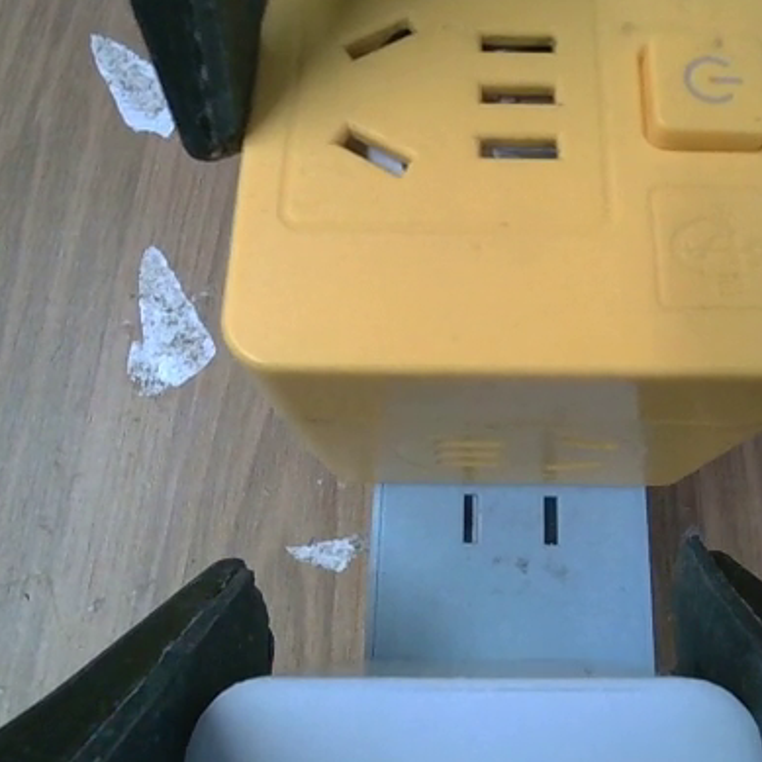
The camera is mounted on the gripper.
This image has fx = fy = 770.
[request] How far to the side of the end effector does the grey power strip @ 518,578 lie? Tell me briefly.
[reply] 0.7 cm right.
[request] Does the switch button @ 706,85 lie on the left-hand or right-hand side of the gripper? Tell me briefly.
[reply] Right, that's it.
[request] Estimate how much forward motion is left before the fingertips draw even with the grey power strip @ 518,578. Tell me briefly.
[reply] 1.6 cm more.
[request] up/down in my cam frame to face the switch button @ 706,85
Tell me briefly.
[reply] Up.
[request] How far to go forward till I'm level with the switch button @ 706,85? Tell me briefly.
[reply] 0.8 cm.
